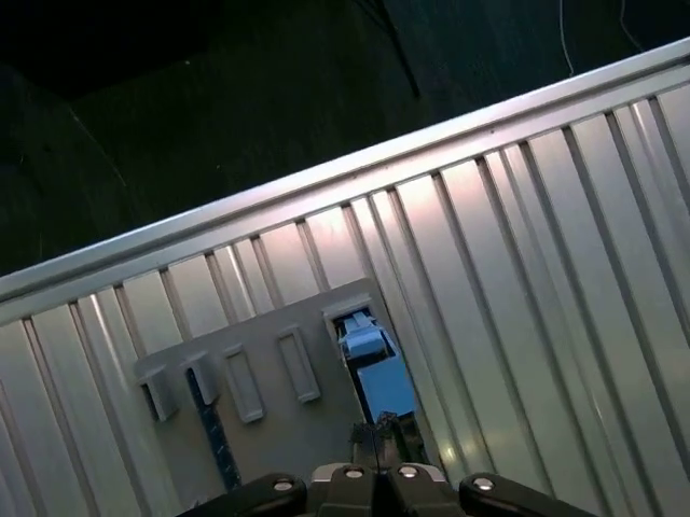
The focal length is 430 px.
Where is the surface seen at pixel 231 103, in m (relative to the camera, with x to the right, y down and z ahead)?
(-0.311, -0.435, 1.157)

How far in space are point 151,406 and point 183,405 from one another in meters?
0.027

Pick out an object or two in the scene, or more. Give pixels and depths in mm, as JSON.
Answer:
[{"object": "disk", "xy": [387, 387], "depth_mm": 194}]

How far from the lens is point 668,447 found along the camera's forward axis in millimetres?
357

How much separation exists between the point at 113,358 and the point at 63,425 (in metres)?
0.069

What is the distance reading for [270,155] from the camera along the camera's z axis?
3.785 ft

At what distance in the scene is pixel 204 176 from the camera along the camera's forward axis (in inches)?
45.19

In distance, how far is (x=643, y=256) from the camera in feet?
1.173

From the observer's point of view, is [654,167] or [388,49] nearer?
[654,167]

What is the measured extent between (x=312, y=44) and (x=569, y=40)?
2.403 feet

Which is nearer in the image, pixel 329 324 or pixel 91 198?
pixel 329 324

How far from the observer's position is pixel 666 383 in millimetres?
357

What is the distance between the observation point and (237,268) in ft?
1.150

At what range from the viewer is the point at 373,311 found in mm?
325

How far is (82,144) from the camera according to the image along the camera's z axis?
3.753 ft

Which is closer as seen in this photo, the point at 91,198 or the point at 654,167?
the point at 654,167

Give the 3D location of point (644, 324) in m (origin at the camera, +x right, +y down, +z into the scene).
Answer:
(0.253, 0.052, 0.357)

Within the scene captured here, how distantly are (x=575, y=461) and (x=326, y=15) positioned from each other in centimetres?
120.9
